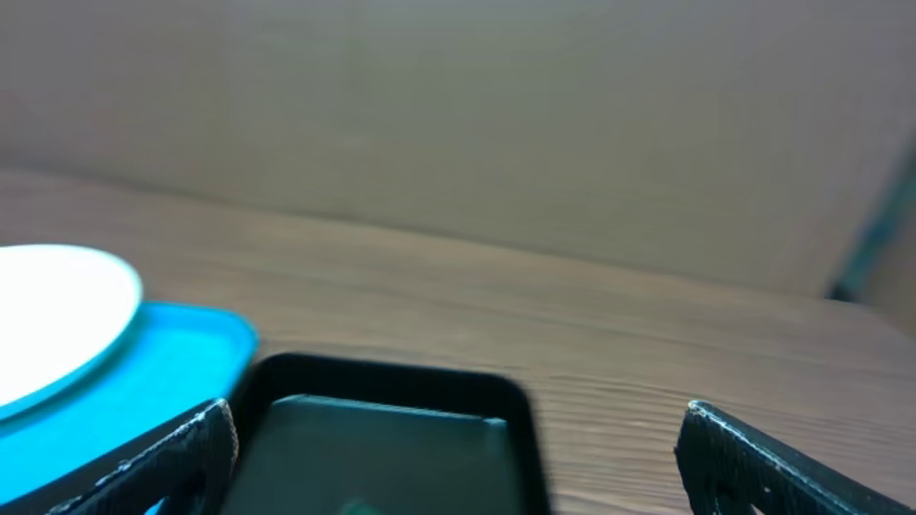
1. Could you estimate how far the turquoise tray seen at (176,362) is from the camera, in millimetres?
348
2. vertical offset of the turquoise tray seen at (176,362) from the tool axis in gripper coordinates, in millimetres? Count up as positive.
-147
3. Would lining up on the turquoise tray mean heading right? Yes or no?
No.
